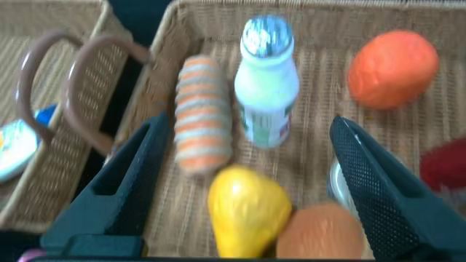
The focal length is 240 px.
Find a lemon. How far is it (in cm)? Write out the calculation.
Pixel: (250, 203)
Opposite edges: (208, 199), (278, 234)
Size in the image = √((278 − 208)² + (234 − 199)²) = 78 px
True size ≈ 6.5 cm
Distance = focal length × true size / size in the image = 240 × 6.5 / 78 = 20.0 cm
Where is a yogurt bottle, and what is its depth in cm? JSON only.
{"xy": [267, 78], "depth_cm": 15.7}
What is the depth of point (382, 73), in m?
0.214
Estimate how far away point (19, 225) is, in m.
0.236
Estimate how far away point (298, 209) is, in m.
0.241
